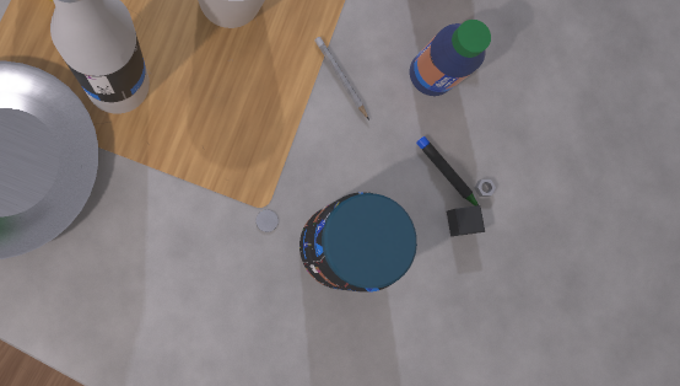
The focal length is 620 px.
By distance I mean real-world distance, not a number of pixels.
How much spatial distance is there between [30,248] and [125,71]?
180 millimetres

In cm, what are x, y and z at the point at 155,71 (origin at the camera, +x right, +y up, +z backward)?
(-17.9, 11.7, -58.3)

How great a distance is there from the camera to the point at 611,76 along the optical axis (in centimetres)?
68.6

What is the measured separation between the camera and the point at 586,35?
68.6 cm

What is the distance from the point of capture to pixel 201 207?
577 millimetres

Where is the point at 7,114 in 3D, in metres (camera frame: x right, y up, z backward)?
(-0.308, 0.072, -0.545)

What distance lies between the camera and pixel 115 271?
55.4 cm

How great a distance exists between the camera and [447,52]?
56.1 cm

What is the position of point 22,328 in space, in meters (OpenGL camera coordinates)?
(-0.281, -0.121, -0.530)

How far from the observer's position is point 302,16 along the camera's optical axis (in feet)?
2.04

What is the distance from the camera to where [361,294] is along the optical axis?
599mm

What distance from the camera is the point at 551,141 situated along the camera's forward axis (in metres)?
0.66

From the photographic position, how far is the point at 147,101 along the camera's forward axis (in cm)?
57.8
